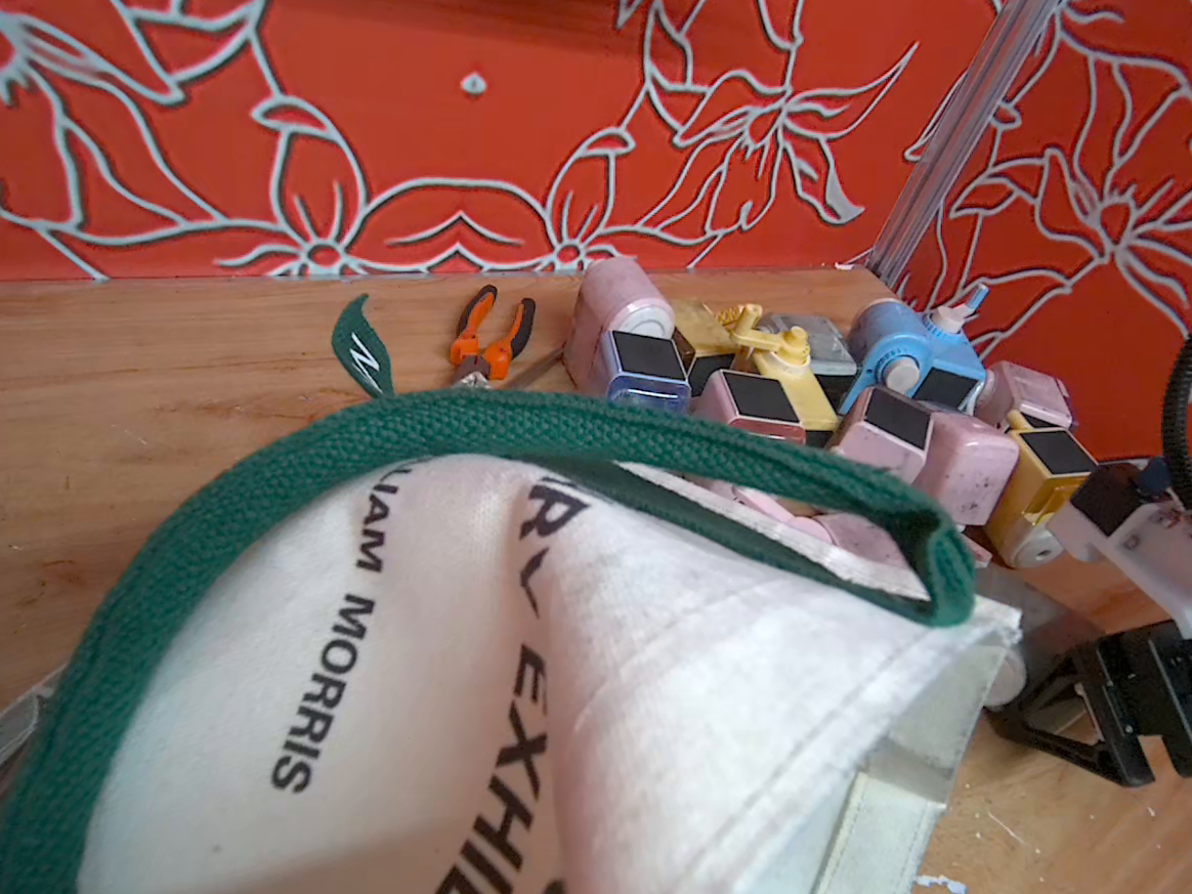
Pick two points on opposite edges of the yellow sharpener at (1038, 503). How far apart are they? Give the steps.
Physical size ≈ 9.8 cm
Edge pixels: (1025, 566), (1054, 427)
Size in the image = sqrt((1054 - 1025)^2 + (566 - 427)^2) = 142 px
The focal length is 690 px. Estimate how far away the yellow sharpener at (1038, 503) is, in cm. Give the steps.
Distance from the camera = focal length * physical size / size in the image = 690 * 9.8 / 142 = 47.6 cm
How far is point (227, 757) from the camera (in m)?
0.125
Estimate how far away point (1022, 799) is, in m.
0.385
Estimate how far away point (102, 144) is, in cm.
45.4
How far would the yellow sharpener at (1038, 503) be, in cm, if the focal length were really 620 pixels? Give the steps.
Distance from the camera = focal length * physical size / size in the image = 620 * 9.8 / 142 = 42.8 cm
